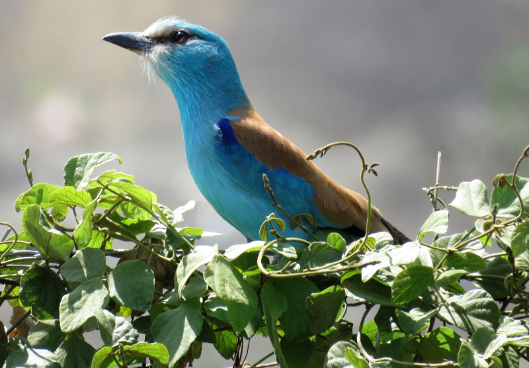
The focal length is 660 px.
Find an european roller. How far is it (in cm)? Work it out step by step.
Position in the image: (241, 138)
Opposite edges: (140, 32), (397, 241)
Apparent size = sqrt((397 - 140)^2 + (241 - 32)^2) = 331 px
Real size ≈ 23.0 cm
Depth = focal length * real size / apparent size = 660 * 23.0 / 331 = 45.9 cm
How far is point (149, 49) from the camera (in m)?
0.53
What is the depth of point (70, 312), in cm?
29.4
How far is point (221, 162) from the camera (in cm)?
44.8
